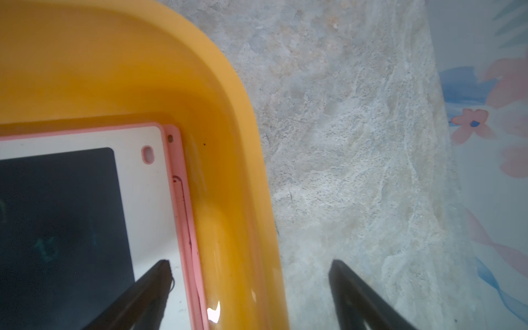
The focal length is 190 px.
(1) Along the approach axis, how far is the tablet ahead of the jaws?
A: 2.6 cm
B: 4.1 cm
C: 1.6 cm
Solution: C
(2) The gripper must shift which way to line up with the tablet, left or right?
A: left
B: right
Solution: A
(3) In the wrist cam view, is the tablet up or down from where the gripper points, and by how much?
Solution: Up: 1.2 cm.
